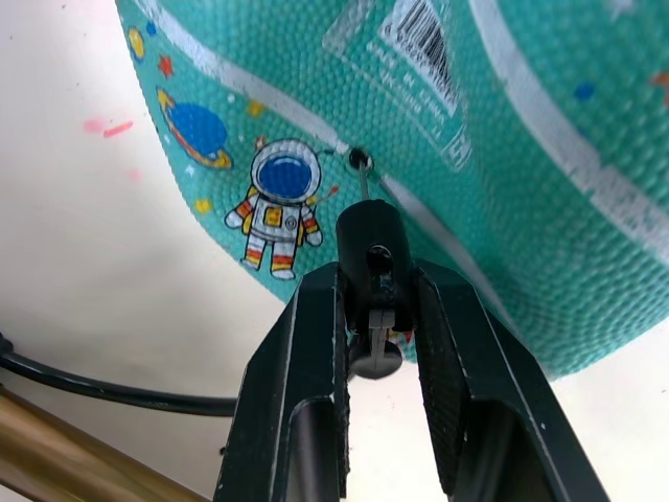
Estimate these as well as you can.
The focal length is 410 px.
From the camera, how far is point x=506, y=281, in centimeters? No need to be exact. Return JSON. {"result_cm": 9}
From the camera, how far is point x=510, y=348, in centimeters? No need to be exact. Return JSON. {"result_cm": 7}
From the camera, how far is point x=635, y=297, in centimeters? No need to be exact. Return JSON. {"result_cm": 7}
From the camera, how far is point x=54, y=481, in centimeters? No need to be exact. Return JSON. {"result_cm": 16}
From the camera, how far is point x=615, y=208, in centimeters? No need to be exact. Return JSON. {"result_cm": 6}
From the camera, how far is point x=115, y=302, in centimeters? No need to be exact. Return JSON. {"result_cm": 20}
